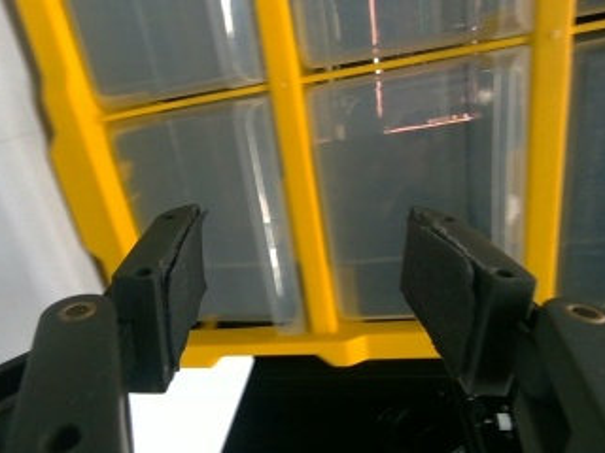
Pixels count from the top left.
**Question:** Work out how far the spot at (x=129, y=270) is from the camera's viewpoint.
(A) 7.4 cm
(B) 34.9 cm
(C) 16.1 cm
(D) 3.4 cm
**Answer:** A

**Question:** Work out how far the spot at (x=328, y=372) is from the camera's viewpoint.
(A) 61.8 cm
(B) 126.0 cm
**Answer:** B

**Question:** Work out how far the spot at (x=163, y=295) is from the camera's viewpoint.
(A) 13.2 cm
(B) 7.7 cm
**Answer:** B

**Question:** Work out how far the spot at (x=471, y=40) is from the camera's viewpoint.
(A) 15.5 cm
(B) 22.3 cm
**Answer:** A

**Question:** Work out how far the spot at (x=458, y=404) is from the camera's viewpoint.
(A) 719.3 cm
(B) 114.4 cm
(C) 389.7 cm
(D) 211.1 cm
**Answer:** B

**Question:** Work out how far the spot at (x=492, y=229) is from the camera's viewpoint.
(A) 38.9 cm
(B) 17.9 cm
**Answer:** B

